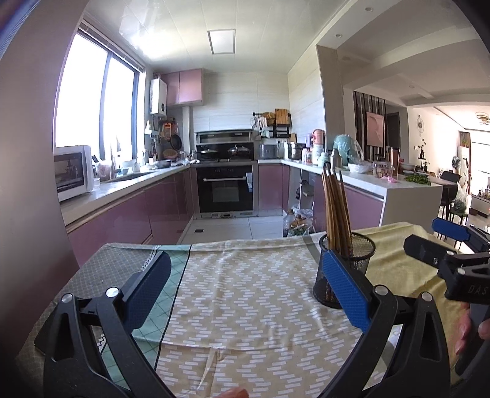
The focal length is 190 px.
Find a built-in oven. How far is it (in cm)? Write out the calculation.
Location: (225, 188)
Opposite edges: (197, 190), (253, 189)
Span in the image = √((253 − 197)² + (190 − 189)²) = 56 px
Actual span ≈ 74.6 cm
Depth = focal length × actual span ÷ span in the image = 190 × 74.6 ÷ 56 = 253.1 cm
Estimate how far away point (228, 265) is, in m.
0.36
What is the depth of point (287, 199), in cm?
241.8
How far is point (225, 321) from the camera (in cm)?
21.9
